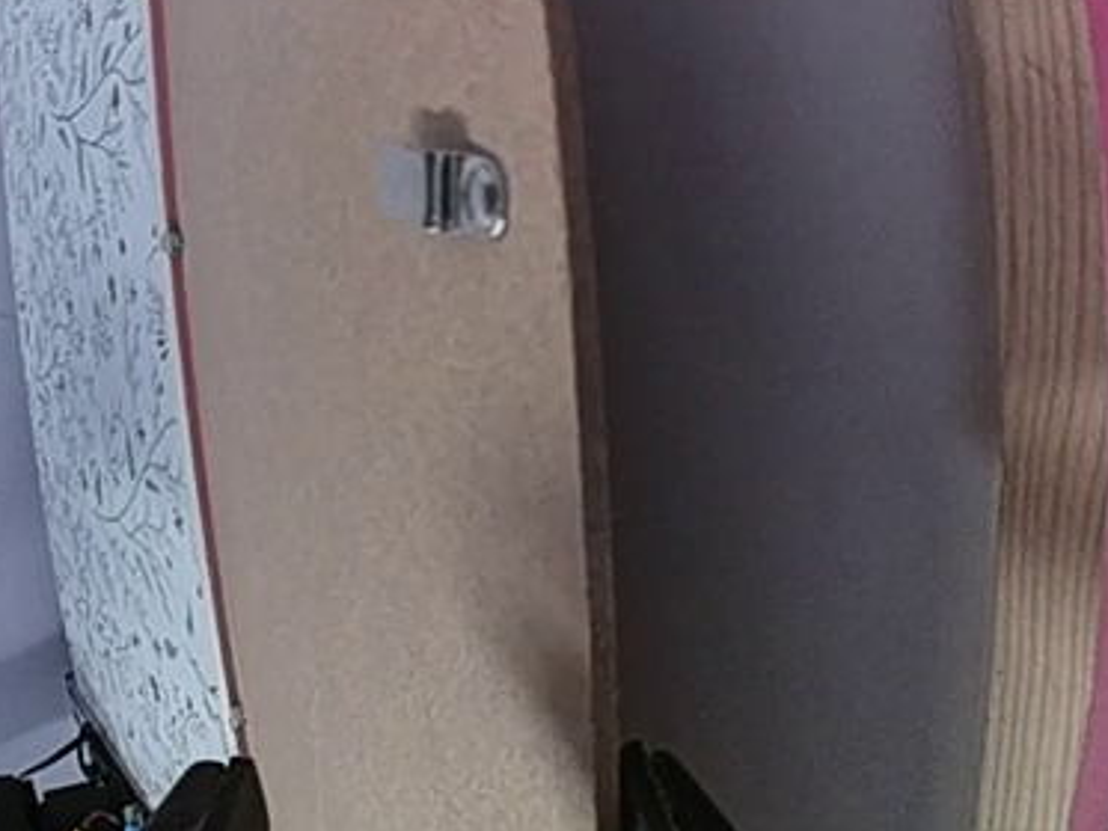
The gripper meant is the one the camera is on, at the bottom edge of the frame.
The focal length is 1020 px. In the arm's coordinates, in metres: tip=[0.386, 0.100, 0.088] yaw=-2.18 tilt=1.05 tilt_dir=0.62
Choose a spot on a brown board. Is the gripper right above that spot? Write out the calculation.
Brown board: at (393, 378)
Going straight down, the gripper lands at: (545, 757)
Error right in the image ≈ -0.044 m
Error up in the image ≈ 0.033 m
Image right, in the arm's axes = (cos(yaw), sin(yaw)) = (cos(-2.18), sin(-2.18)) = (-0.572, -0.820)
Image up, in the arm's axes = (-sin(yaw), cos(yaw)) = (0.820, -0.572)
Move = error right × image right + error up × image up = -0.044 × (-0.572, -0.820) + 0.033 × (0.820, -0.572) = (0.052, 0.017) m
Goal = tip + move = (0.386, 0.100) + (0.052, 0.017) = (0.438, 0.117) m
Distance to move = √(0.052² + 0.017²) = 0.055 m
Lined up (within 0.02 m)? 0.055 ≥ 0.02, so no
